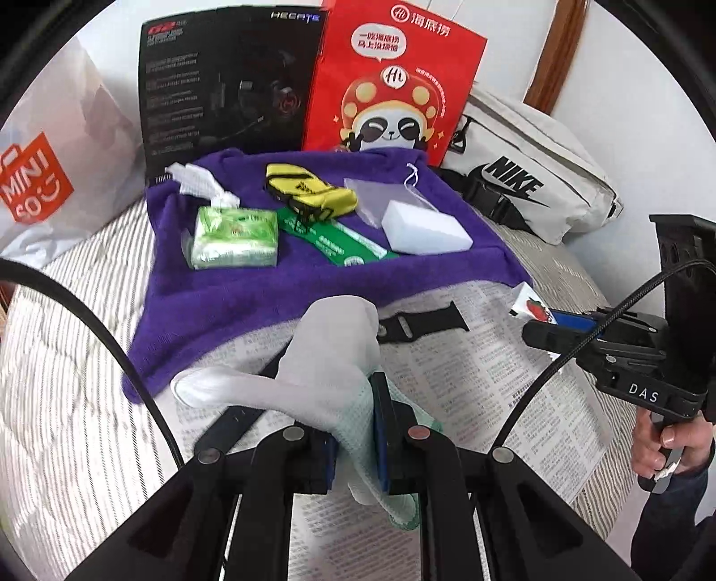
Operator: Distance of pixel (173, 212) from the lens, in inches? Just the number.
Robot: 7.7
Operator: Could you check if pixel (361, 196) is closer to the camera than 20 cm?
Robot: no
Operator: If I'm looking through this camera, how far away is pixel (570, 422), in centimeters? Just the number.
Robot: 18.1
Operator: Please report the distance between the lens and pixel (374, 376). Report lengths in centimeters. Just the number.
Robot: 11.4
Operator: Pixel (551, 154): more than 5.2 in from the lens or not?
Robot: yes
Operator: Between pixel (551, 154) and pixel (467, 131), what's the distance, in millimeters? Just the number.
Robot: 143
